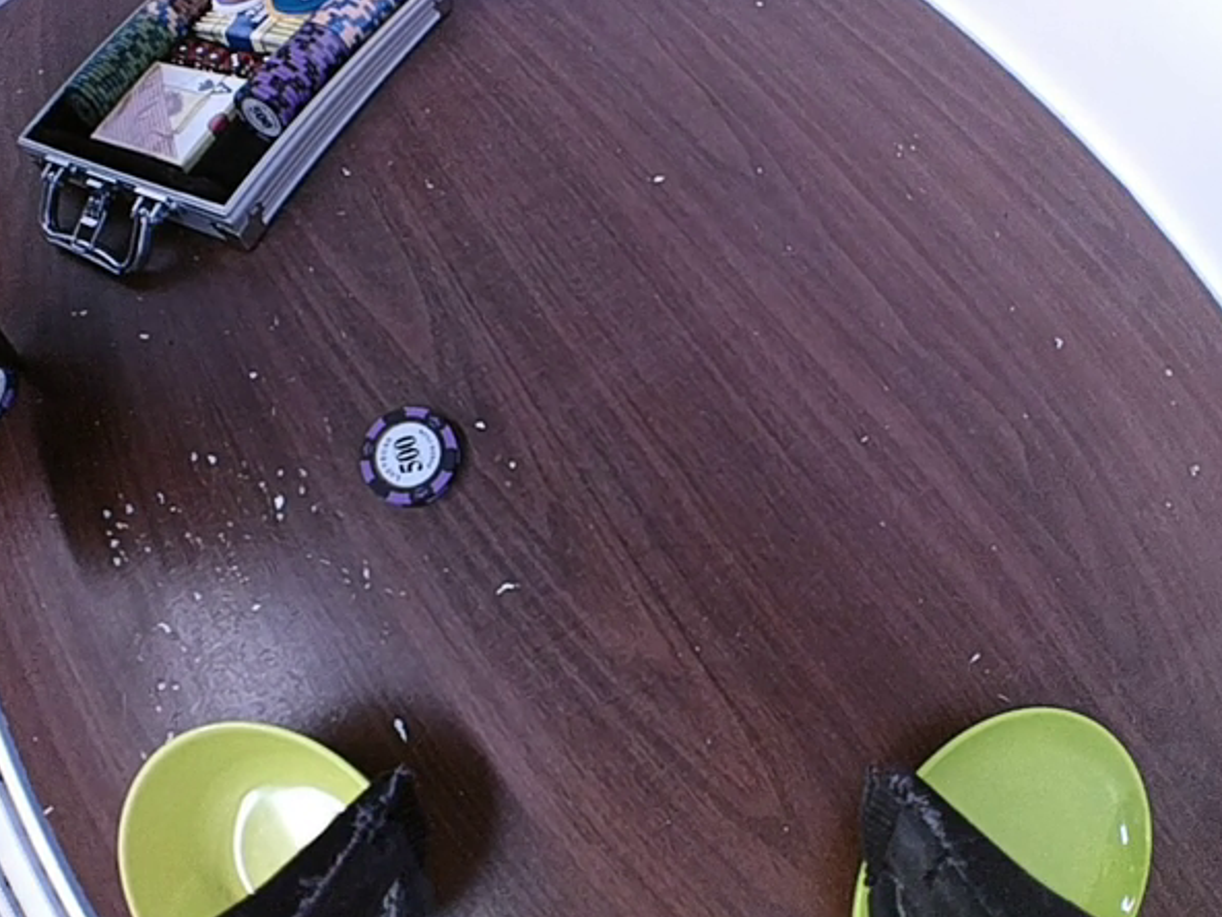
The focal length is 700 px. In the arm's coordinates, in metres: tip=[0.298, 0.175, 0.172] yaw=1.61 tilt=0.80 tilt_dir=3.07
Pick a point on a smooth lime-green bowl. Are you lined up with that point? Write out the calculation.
Smooth lime-green bowl: pixel (234, 796)
Spot straight below the gripper: (601, 747)
Error right in the picture ≈ -0.139 m
Error up in the picture ≈ -0.029 m
Picture right, in the arm's axes = (cos(yaw), sin(yaw)) = (cos(1.61), sin(1.61)) = (-0.039, 0.999)
Picture up, in the arm's axes = (-sin(yaw), cos(yaw)) = (-0.999, -0.039)
Move = error right × picture right + error up × picture up = -0.139 × (-0.039, 0.999) + (-0.029) × (-0.999, -0.039) = (0.034, -0.138) m
Target = tip + move = (0.298, 0.175) + (0.034, -0.138) = (0.332, 0.037) m
Distance to move = √(0.034² + (-0.138)²) = 0.142 m
Lined up (within 0.02 m)? 0.142 ≥ 0.02, so no
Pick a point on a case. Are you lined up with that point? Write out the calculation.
Case: pixel (228, 197)
Spot straight below the gripper: (601, 747)
Error right in the picture ≈ -0.177 m
Error up in the picture ≈ 0.224 m
Picture right, in the arm's axes = (cos(yaw), sin(yaw)) = (cos(1.61), sin(1.61)) = (-0.039, 0.999)
Picture up, in the arm's axes = (-sin(yaw), cos(yaw)) = (-0.999, -0.039)
Move = error right × picture right + error up × picture up = -0.177 × (-0.039, 0.999) + 0.224 × (-0.999, -0.039) = (-0.217, -0.186) m
Target = tip + move = (0.298, 0.175) + (-0.217, -0.186) = (0.081, -0.011) m
Distance to move = √((-0.217)² + (-0.186)²) = 0.286 m
Lined up (within 0.02 m)? 0.286 ≥ 0.02, so no
